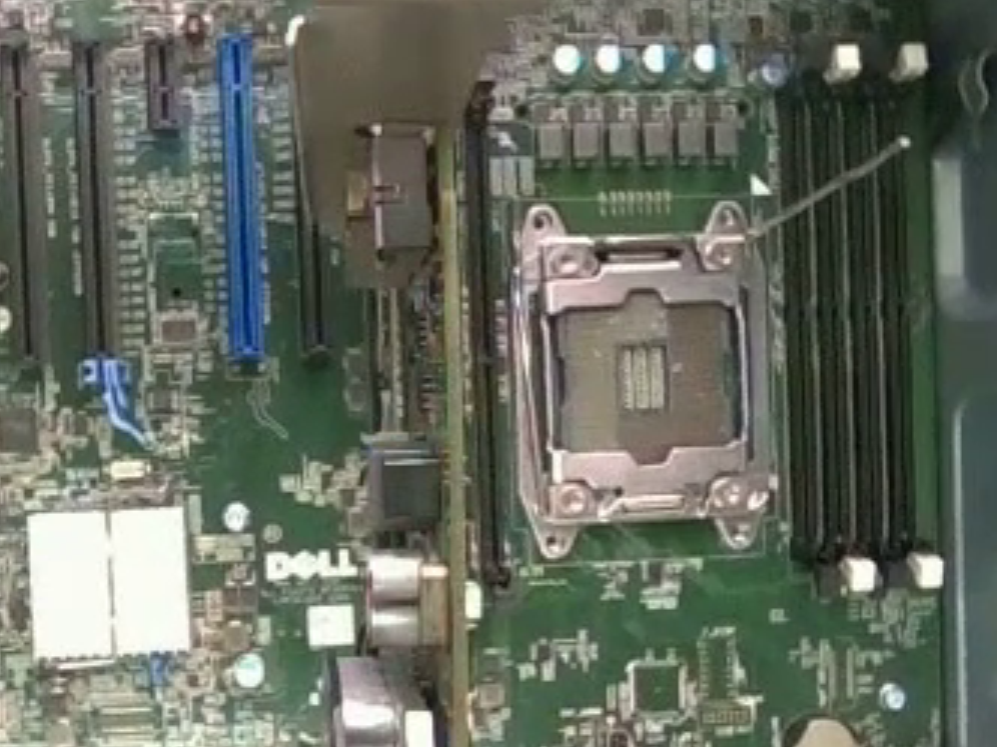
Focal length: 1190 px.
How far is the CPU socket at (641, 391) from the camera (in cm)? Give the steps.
True size: about 8.3 cm
Opposite edges: (637, 238), (646, 520)
Apparent size = sqrt((646 - 637)^2 + (520 - 238)^2) = 282 px
Distance = focal length * true size / apparent size = 1190 * 8.3 / 282 = 35.0 cm
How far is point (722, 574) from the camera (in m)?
0.352
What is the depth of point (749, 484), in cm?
34.9
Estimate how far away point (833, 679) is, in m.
0.356
